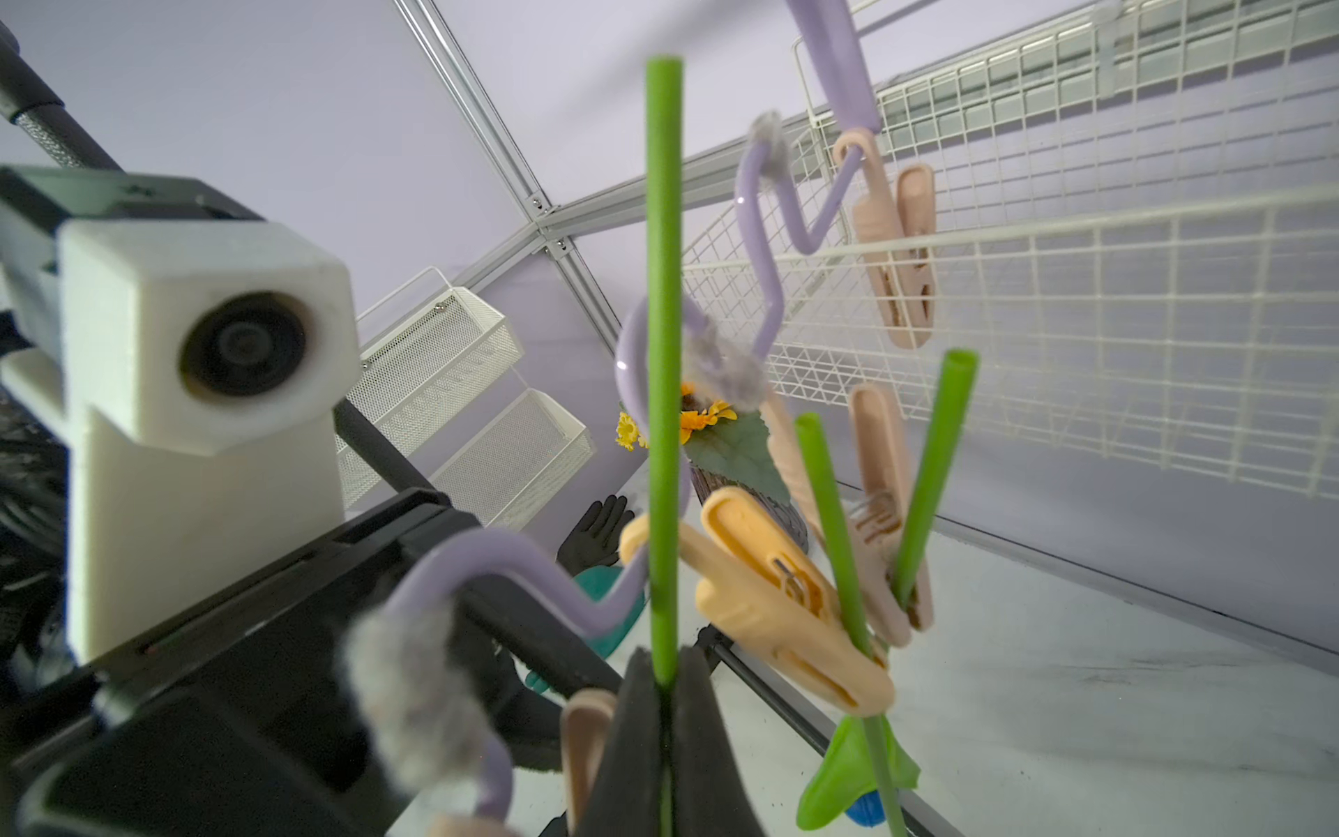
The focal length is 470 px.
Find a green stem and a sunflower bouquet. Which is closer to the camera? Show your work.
Green stem: pixel (662, 68), depth ≈ 5.6 cm
Sunflower bouquet: pixel (722, 437), depth ≈ 37.6 cm
Compare the depths: 5.6 < 37.6
Closer to the camera: green stem
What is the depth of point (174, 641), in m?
0.092
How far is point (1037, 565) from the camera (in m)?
0.426
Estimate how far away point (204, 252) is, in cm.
7.6
